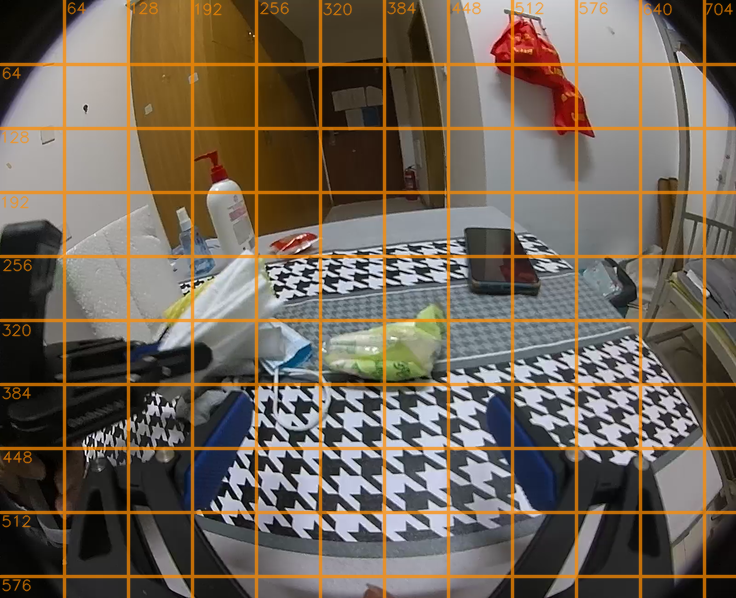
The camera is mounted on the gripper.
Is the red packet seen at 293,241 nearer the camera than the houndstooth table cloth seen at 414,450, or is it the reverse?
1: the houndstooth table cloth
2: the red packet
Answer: 1: the houndstooth table cloth
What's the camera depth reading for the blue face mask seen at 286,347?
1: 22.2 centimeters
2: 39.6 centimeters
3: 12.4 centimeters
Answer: 1: 22.2 centimeters
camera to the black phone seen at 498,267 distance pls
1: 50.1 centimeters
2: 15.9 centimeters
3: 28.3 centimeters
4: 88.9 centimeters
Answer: 3: 28.3 centimeters
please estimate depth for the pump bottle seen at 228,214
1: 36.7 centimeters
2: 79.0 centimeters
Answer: 1: 36.7 centimeters
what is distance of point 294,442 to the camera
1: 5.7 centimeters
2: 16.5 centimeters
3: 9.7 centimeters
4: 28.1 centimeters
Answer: 2: 16.5 centimeters
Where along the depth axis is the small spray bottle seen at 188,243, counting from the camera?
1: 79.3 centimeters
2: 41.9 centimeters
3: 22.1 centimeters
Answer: 2: 41.9 centimeters
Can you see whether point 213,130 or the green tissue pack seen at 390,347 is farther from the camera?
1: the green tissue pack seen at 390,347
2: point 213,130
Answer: 2: point 213,130
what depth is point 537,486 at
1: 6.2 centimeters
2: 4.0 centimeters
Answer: 1: 6.2 centimeters
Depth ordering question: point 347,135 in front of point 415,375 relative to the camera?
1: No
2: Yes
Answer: 1: No
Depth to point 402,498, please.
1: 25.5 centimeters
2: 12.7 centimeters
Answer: 2: 12.7 centimeters
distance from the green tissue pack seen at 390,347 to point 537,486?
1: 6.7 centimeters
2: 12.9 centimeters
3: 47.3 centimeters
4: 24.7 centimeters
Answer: 2: 12.9 centimeters
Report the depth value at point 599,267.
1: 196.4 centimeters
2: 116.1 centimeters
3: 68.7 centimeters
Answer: 2: 116.1 centimeters
